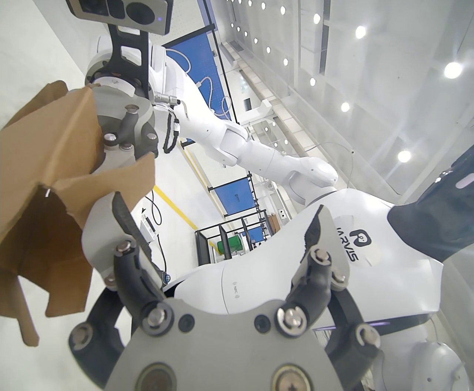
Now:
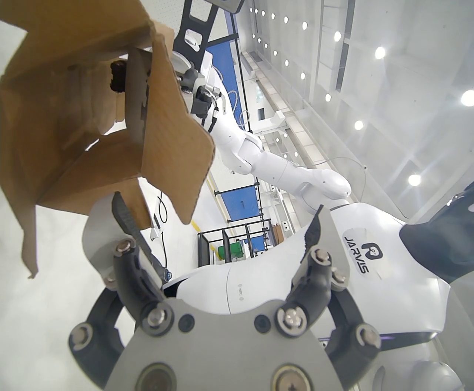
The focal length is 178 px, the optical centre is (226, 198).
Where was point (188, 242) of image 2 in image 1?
[186, 241]
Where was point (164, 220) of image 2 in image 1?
[159, 223]
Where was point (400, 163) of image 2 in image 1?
[388, 142]
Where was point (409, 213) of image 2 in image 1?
[401, 189]
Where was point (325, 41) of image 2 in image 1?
[305, 25]
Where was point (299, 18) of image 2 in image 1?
[277, 3]
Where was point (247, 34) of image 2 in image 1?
[226, 23]
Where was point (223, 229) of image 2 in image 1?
[220, 225]
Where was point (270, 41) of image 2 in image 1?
[249, 29]
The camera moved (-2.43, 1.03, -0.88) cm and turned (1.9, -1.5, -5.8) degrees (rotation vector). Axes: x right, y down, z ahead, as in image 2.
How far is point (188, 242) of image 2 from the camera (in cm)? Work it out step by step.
In image 1: (186, 241)
Lens distortion: small
Corrected for the turn = (186, 241) rotated by (-1.9, 1.5, 5.8) degrees = (186, 243)
Parallax in x = 186 − 188 = -2 px, too small to triangulate
Depth ≈ 221.0 cm
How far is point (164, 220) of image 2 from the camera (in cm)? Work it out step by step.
In image 1: (159, 223)
Lens distortion: small
Corrected for the turn = (159, 223) rotated by (-1.9, 1.5, 5.8) degrees = (162, 222)
Parallax in x = 162 − 164 = -2 px, too small to triangulate
Depth ≈ 174.9 cm
